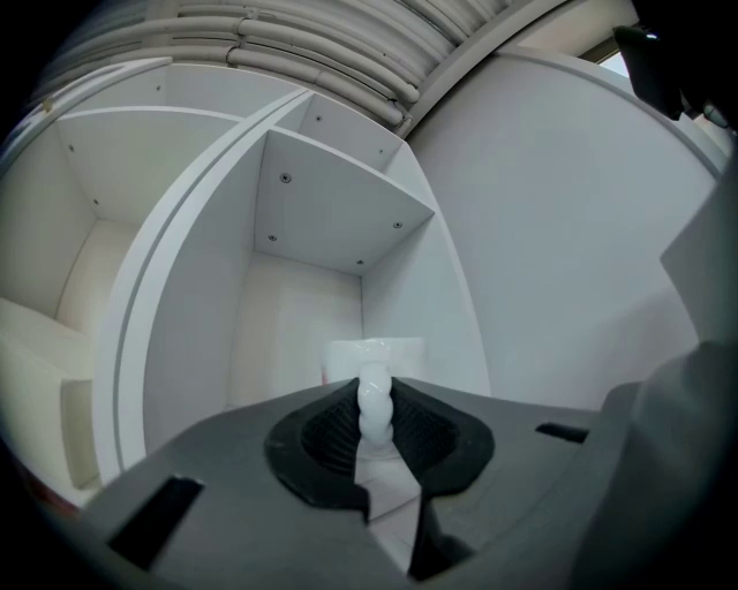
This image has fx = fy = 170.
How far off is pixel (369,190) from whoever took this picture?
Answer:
22.0cm
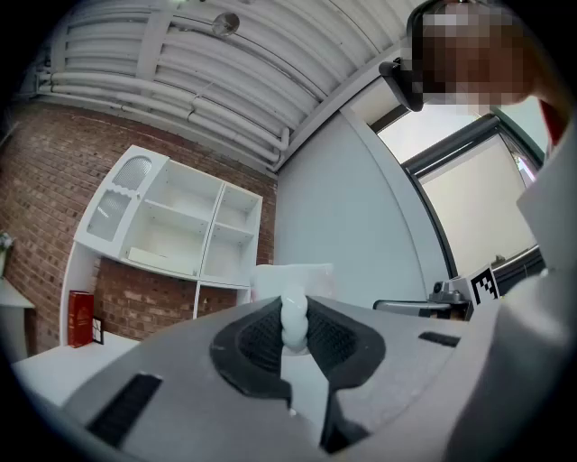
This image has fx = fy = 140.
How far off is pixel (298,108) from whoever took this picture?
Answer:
121.8cm
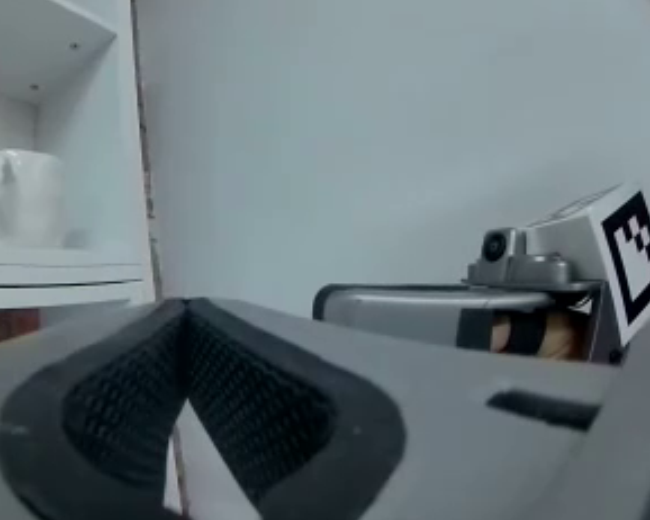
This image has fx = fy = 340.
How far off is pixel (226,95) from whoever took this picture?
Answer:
66.1cm
